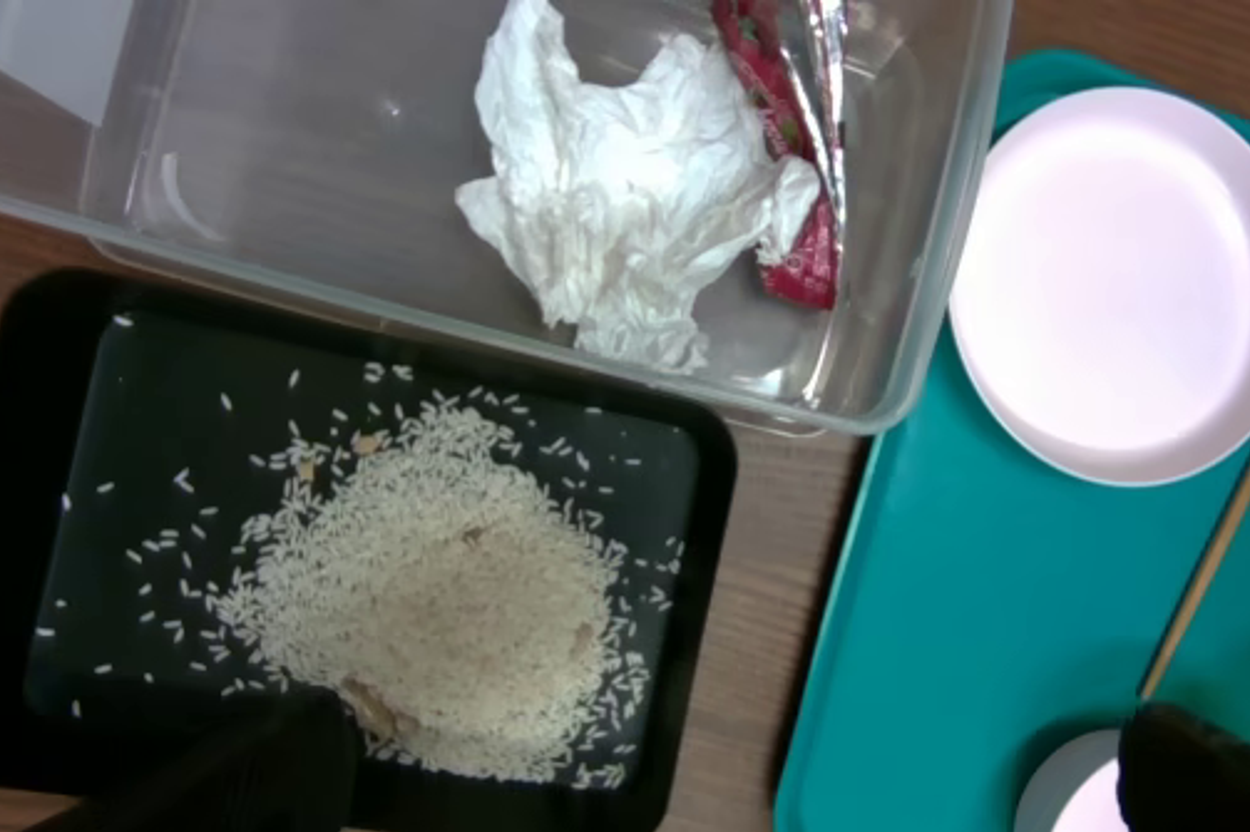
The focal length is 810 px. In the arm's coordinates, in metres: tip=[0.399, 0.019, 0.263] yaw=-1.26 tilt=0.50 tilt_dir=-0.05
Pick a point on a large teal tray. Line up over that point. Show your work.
Large teal tray: pixel (1017, 567)
Where the gripper would land: (624, 529)
Gap right in the image ~ 0.189 m
Gap up in the image ~ -0.021 m
Image right, in the arm's axes = (cos(yaw), sin(yaw)) = (cos(-1.26), sin(-1.26)) = (0.306, -0.952)
Image up, in the arm's axes = (-sin(yaw), cos(yaw)) = (0.952, 0.306)
Move = gap right * image right + gap up * image up = 0.189 * (0.306, -0.952) + (-0.021) * (0.952, 0.306) = (0.038, -0.186) m
Goal = tip + move = (0.399, 0.019) + (0.038, -0.186) = (0.437, -0.167) m
Distance to move = sqrt(0.038**2 + (-0.186)**2) = 0.190 m
Lined up before moving (within 0.02 m)? 0.190 >= 0.02, so no
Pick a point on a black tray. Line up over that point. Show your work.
Black tray: pixel (100, 396)
Where the gripper would land: (624, 529)
Gap right in the image ~ -0.208 m
Gap up in the image ~ 0.054 m
Image right, in the arm's axes = (cos(yaw), sin(yaw)) = (cos(-1.26), sin(-1.26)) = (0.306, -0.952)
Image up, in the arm's axes = (-sin(yaw), cos(yaw)) = (0.952, 0.306)
Move = gap right * image right + gap up * image up = -0.208 * (0.306, -0.952) + 0.054 * (0.952, 0.306) = (-0.012, 0.215) m
Goal = tip + move = (0.399, 0.019) + (-0.012, 0.215) = (0.387, 0.234) m
Distance to move = sqrt((-0.012)**2 + 0.215**2) = 0.215 m
Lined up before moving (within 0.02 m)? 0.215 >= 0.02, so no
